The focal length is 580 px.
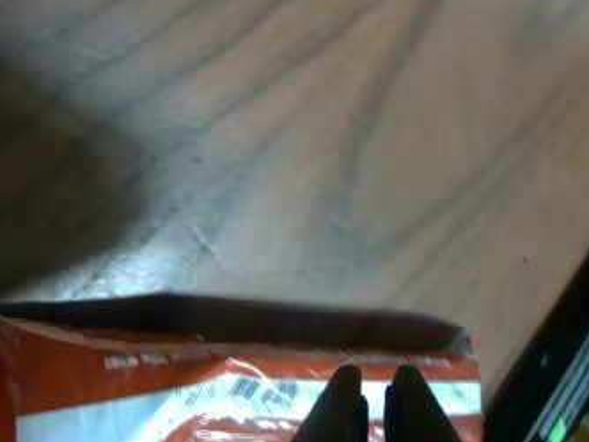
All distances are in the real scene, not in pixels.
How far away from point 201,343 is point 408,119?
79 mm

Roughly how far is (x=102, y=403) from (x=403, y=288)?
0.350 ft

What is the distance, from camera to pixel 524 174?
211 mm

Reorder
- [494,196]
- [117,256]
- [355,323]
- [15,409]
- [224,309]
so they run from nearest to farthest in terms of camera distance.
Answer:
[15,409]
[117,256]
[224,309]
[355,323]
[494,196]

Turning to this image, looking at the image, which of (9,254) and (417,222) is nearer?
(9,254)

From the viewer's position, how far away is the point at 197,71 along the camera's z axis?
0.108 meters

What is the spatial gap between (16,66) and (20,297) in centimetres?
3.8

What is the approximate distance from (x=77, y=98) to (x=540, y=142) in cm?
17.4

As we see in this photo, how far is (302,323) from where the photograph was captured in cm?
15.5

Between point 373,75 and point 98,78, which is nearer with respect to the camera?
point 98,78

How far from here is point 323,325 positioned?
0.529 ft

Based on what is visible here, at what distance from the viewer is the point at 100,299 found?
0.112 m

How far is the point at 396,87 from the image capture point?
0.476 feet

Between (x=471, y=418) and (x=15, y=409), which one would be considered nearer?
(x=15, y=409)

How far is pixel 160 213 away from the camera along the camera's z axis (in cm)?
11.4

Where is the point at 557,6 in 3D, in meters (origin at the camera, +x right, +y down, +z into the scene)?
(0.091, -0.074, 0.185)

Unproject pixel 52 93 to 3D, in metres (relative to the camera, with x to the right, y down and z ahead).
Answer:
(-0.037, -0.020, 0.093)

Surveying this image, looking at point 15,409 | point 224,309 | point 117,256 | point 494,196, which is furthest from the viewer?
point 494,196

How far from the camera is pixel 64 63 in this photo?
9.2 cm

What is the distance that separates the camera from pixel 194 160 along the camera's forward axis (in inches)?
4.49

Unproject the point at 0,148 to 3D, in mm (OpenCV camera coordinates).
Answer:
(-43, -11, 92)
